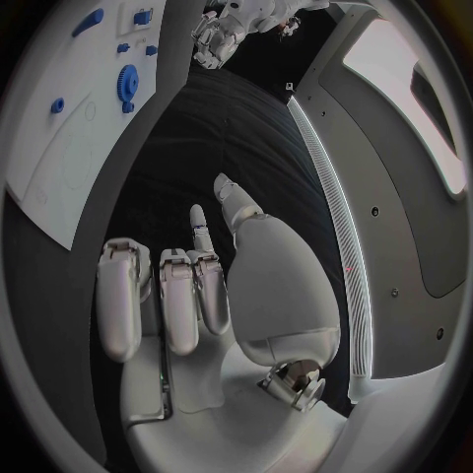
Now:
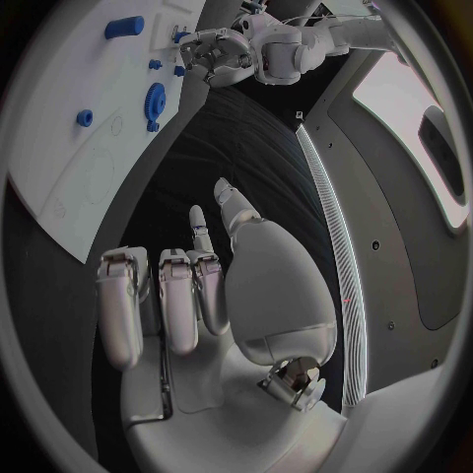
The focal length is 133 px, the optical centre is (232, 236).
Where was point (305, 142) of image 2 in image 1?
[297, 113]
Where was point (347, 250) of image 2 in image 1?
[346, 218]
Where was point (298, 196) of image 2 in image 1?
[292, 167]
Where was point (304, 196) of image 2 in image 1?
[298, 166]
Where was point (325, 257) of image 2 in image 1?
[324, 226]
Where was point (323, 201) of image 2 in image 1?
[319, 170]
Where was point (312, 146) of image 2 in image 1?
[305, 116]
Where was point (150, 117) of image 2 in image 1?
[123, 98]
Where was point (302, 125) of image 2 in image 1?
[292, 96]
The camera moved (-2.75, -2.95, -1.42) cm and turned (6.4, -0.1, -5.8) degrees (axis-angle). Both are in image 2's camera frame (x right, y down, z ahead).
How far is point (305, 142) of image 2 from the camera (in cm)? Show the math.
In image 1: (297, 113)
Lens distortion: too large to triangulate
Depth ≈ 209.4 cm
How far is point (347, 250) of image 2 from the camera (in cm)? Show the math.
In image 1: (346, 218)
Lens distortion: too large to triangulate
Depth ≈ 105.6 cm
